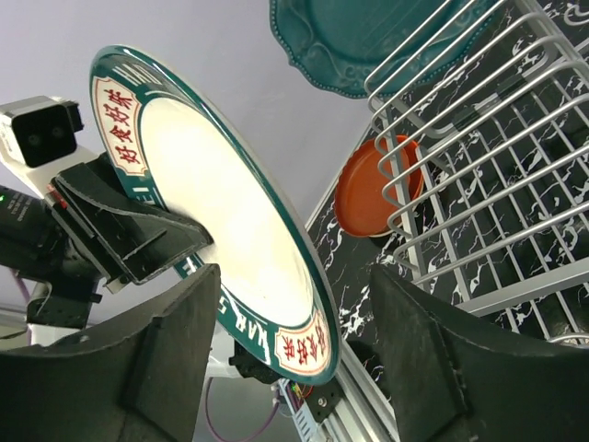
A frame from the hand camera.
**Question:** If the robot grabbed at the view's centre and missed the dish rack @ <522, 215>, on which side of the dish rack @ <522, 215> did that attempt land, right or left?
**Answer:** left

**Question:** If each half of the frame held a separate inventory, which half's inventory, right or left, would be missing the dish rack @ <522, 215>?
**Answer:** left

